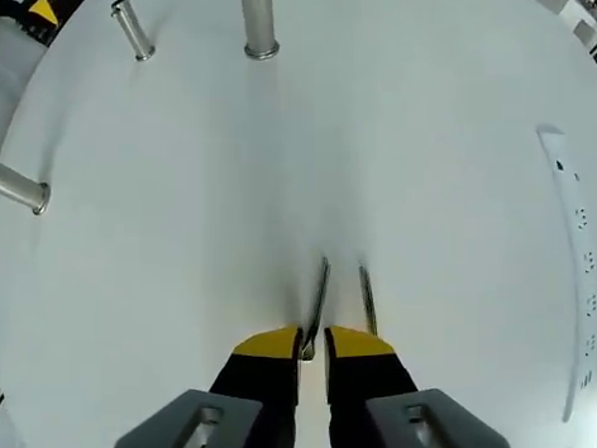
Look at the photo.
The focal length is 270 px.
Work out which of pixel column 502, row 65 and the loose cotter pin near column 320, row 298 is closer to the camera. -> the loose cotter pin near column 320, row 298
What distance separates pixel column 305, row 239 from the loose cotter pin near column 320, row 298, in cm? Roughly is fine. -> I'd say 3 centimeters.
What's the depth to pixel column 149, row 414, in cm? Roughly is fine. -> 11 centimeters.
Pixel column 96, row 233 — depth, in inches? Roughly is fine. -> About 5 inches.
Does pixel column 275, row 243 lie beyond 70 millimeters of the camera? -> yes
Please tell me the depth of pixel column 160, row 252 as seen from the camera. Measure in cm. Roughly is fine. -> Around 14 centimeters.
